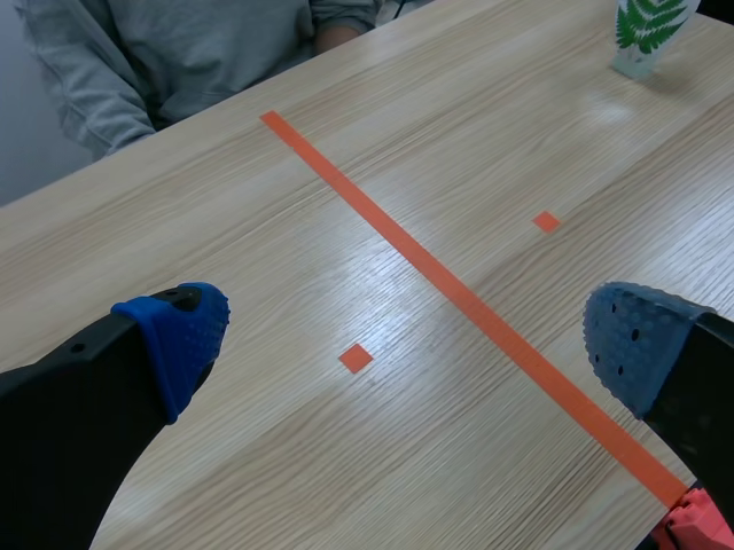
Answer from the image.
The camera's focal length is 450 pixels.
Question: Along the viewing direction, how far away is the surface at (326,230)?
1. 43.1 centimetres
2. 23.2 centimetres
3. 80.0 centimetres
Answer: 1.

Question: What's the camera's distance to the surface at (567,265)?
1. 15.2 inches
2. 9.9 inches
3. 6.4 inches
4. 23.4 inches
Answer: 1.

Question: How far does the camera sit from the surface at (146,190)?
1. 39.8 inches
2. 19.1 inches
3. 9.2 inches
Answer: 2.

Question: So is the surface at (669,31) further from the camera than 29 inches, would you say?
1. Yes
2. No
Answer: 2.

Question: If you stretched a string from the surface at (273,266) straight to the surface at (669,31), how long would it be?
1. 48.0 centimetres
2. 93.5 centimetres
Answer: 1.

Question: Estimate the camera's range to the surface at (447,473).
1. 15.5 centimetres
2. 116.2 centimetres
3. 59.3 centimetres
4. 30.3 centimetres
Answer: 4.

